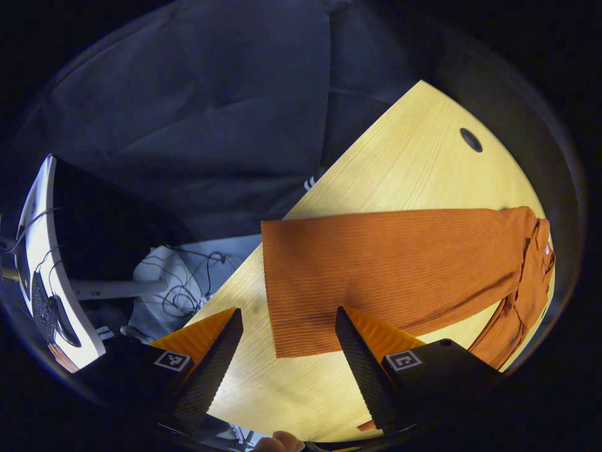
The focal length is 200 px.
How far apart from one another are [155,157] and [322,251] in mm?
532

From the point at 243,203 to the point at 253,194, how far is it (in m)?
0.07

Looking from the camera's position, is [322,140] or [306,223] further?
[322,140]

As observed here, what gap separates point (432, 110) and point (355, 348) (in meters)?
0.36

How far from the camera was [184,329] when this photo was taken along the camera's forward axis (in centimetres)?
9.3

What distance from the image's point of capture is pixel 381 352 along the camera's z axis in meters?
0.08

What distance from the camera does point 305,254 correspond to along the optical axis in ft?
0.48

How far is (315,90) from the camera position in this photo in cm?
36.4

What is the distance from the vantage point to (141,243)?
0.75m

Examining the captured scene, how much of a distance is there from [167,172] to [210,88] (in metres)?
0.34

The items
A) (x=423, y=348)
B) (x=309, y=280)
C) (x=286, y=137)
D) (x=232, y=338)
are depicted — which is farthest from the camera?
(x=286, y=137)

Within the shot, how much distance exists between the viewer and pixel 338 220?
0.15 meters

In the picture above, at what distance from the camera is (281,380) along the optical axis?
12.8 centimetres

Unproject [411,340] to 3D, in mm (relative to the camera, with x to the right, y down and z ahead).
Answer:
(64, 73, 83)

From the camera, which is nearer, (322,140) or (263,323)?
(263,323)

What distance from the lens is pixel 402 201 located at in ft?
0.56

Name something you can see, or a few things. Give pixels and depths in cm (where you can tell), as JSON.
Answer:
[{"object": "floor", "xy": [228, 248], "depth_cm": 89.6}, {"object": "white desk", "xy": [34, 251]}, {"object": "tabletop", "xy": [470, 139]}]

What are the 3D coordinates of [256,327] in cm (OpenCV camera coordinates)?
(-3.5, 9.2, 13.9)
